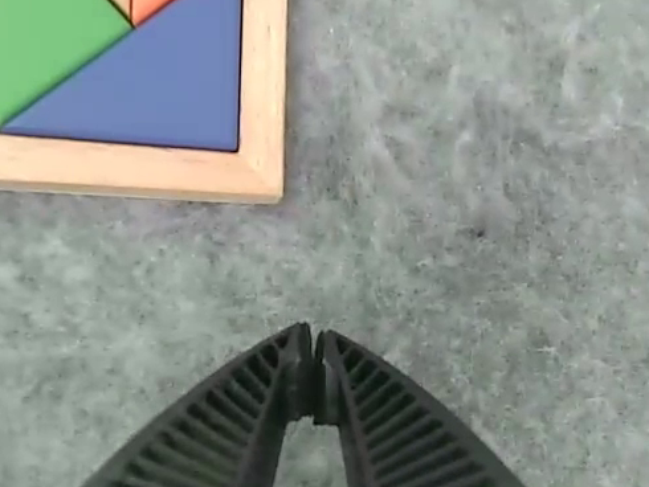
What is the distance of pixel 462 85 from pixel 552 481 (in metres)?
0.108

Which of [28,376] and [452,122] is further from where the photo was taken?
[452,122]

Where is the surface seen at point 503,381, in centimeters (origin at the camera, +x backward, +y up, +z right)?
(-15.6, -3.6, 4.7)

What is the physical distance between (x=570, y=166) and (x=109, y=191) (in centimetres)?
12.2

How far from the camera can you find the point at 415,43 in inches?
6.44

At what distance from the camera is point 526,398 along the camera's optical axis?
0.156m

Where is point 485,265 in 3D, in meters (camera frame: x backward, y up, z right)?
(-0.159, -0.006, 0.043)

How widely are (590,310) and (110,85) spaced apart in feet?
0.442

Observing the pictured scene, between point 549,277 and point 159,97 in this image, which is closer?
point 159,97

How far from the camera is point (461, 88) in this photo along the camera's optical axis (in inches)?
6.46

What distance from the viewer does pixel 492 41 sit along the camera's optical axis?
168 mm

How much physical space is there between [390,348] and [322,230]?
34 mm

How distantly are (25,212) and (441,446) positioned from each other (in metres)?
0.103

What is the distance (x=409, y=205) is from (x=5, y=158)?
0.094 metres

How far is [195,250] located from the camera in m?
0.144

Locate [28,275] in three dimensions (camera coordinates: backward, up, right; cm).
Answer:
(-13.5, -0.7, -6.5)

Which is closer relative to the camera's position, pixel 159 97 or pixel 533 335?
pixel 159 97

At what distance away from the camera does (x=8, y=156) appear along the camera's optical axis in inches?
5.14

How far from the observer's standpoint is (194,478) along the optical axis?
0.086 m

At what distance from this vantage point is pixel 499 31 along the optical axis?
6.67 inches

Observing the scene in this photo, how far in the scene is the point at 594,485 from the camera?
0.158m
